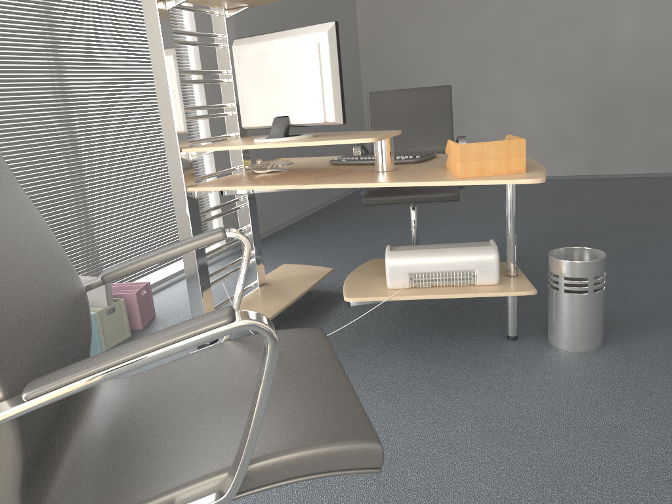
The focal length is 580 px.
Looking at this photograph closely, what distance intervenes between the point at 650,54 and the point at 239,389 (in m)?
5.87

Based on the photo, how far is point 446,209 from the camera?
5.09 metres

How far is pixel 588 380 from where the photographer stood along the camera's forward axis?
6.73 feet

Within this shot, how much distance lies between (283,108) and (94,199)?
140 cm

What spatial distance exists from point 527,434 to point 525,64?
199 inches

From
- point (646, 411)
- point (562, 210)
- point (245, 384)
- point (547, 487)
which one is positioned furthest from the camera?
point (562, 210)

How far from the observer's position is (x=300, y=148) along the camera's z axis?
207 inches

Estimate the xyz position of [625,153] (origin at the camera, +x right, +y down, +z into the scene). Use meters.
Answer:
(2.90, -0.99, 5.83)

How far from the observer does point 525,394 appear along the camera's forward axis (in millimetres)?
1995

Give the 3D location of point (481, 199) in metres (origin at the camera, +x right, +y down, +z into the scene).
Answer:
(1.35, -0.49, 5.42)

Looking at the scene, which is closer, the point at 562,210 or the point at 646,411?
the point at 646,411

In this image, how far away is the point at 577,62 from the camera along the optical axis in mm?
5772

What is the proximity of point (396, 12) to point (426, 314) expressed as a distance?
457 centimetres

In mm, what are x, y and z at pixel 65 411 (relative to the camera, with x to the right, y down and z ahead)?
(-474, 280, 1022)

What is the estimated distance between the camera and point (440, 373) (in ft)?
7.20

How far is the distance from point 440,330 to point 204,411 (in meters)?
1.71

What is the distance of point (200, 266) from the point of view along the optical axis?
2.50 m

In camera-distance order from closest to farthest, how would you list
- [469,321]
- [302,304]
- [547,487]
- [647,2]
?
[547,487]
[469,321]
[302,304]
[647,2]

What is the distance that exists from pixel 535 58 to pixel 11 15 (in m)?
4.86

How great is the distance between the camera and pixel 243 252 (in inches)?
50.3

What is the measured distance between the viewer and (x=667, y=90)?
555cm

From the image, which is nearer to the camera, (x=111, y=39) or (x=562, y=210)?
(x=111, y=39)

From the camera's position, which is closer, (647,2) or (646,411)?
(646,411)
